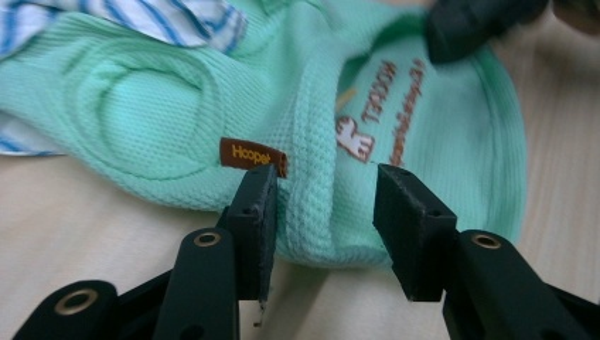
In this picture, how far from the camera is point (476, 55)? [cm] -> Depth: 16.9 cm.
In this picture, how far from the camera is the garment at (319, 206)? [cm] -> Depth: 9.3 cm.
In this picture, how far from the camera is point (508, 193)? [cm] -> Depth: 14.2 cm.
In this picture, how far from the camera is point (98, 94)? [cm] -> Depth: 11.9 cm.
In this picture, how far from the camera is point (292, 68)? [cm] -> Depth: 14.2 cm.
